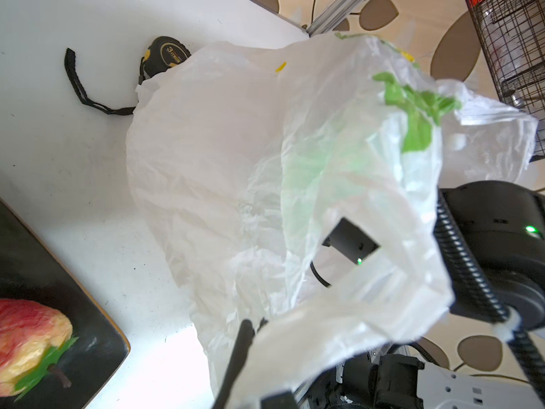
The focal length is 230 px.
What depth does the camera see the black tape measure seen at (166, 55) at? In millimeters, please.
About 288 millimeters.
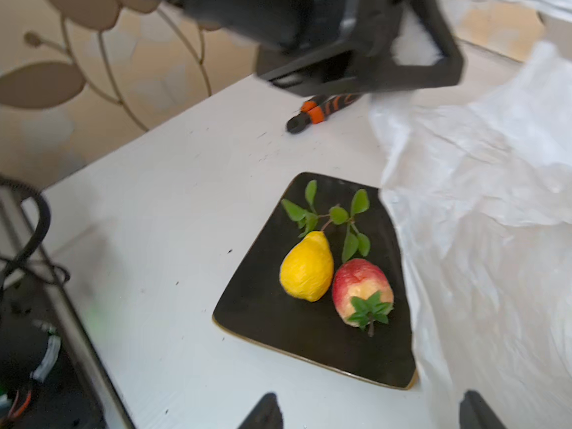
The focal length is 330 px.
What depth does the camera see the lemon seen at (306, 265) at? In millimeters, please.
About 311 millimeters.
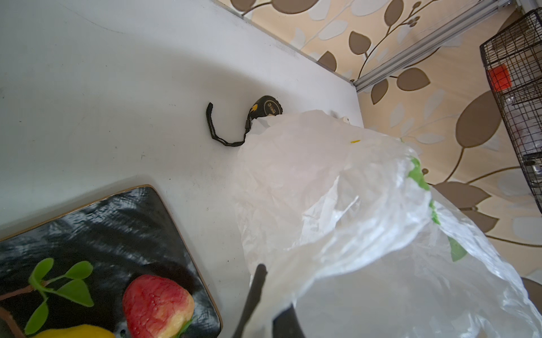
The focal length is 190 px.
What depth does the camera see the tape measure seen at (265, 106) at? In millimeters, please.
About 353 millimeters.
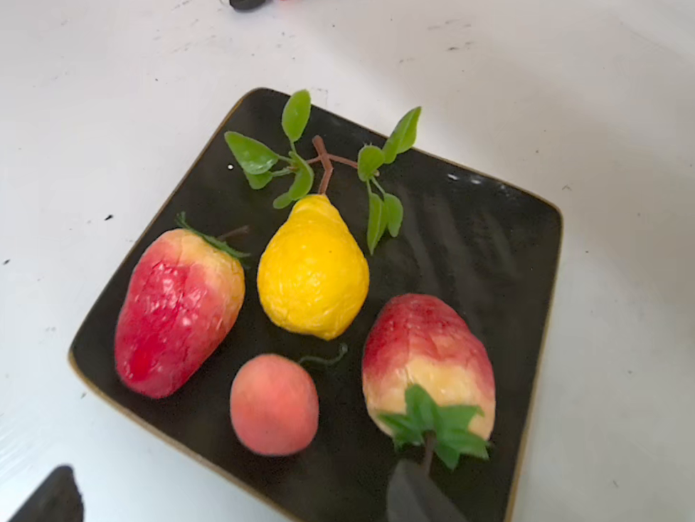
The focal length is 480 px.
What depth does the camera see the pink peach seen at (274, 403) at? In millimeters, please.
About 202 millimeters.
